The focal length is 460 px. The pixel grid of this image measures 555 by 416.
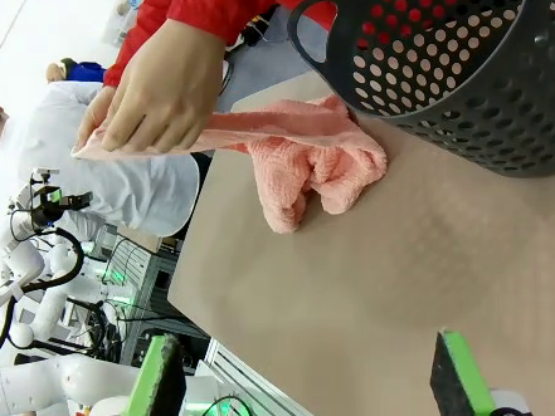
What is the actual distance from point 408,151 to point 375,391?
0.319 meters

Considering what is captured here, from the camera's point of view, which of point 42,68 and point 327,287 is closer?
point 327,287

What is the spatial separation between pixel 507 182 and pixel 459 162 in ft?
0.263

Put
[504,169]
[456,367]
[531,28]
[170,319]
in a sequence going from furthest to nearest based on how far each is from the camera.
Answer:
[170,319]
[504,169]
[531,28]
[456,367]

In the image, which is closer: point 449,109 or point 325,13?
point 449,109

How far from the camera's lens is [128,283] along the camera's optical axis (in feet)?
7.452

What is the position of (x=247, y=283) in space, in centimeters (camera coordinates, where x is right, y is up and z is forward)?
(-5.8, -14.4, 86.0)

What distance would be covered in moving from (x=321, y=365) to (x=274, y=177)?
284 mm

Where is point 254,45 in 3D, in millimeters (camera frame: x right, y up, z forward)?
(-202, 1409, 3788)

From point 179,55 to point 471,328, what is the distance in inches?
15.57

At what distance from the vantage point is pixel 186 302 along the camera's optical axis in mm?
1095

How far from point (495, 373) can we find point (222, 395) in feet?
2.711

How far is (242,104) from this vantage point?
1228 millimetres

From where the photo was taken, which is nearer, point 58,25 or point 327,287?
point 327,287

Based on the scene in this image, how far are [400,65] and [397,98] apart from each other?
0.038 meters

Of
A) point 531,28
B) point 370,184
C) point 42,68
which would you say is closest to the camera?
point 531,28

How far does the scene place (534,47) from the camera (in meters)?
0.260

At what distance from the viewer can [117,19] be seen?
3669 mm

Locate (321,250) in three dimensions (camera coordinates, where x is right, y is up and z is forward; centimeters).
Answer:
(6.8, -6.6, 69.6)

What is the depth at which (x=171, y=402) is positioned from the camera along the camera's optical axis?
125 millimetres

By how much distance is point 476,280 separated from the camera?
443mm

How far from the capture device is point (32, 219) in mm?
1031

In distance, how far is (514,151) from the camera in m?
0.358
